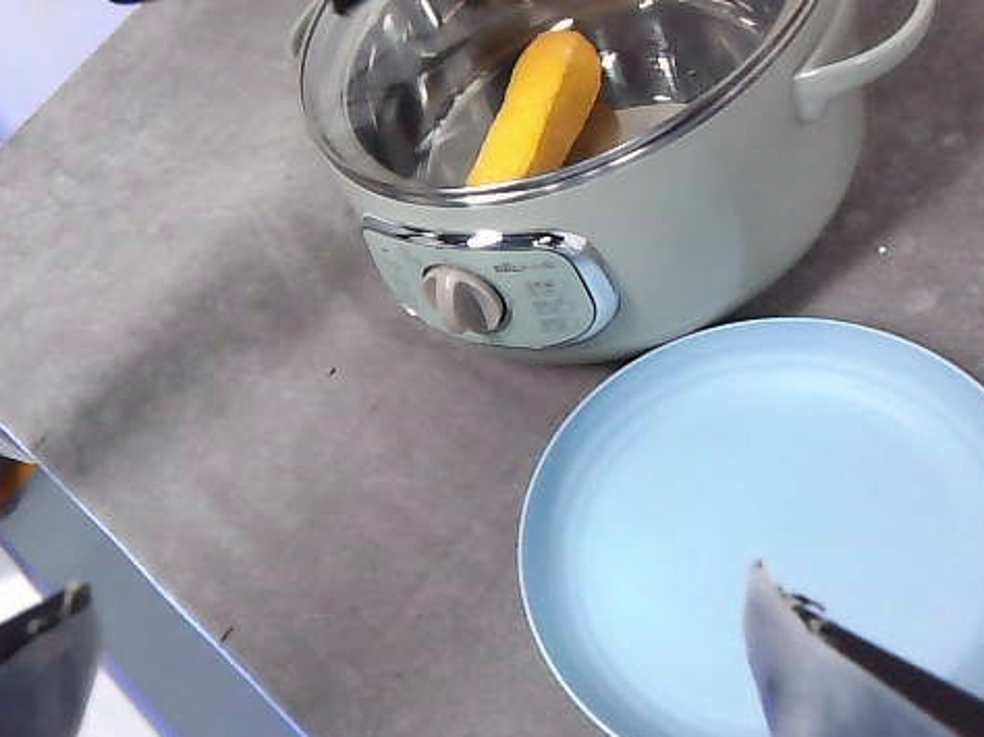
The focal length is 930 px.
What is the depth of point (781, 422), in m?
0.41
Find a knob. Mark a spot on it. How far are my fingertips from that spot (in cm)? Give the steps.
Where the fingertips would meet: pixel (429, 609), depth ≈ 13.4 cm
Knob: pixel (470, 306), depth ≈ 41.2 cm
Forward = object depth − fingertip depth = 41.2 − 13.4 = 27.8 cm
Right of the fingertips ≈ 1.8 cm
Down from the fingertips ≈ -8.0 cm
Straight-line distance = √(forward² + right² + down²) = √(27.8² + 1.8² + (-8.0)²) = 29.0 cm
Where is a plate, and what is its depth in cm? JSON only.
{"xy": [825, 451], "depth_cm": 39.8}
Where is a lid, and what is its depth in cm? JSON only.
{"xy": [684, 11], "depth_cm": 47.4}
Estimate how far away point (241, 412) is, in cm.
55.1
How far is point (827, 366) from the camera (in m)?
0.41
